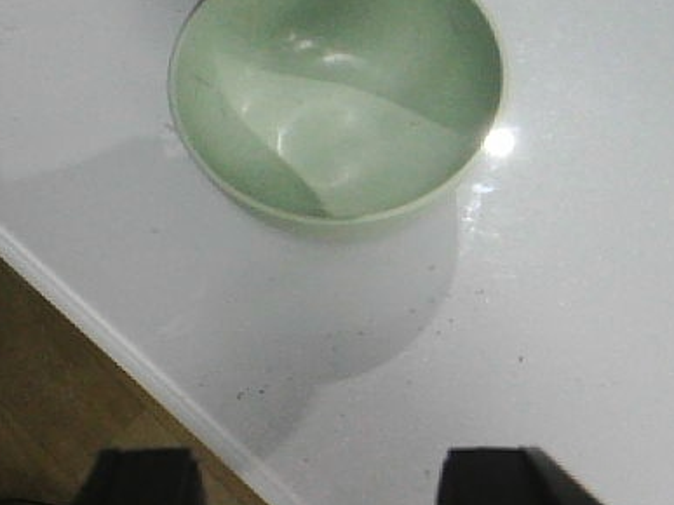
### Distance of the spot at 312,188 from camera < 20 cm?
no

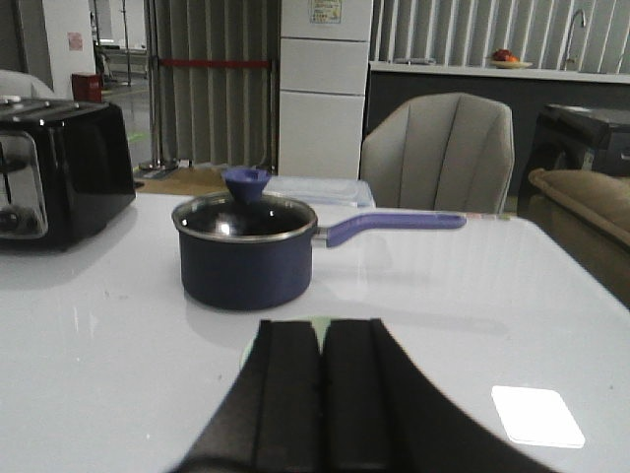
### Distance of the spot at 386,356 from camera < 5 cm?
no

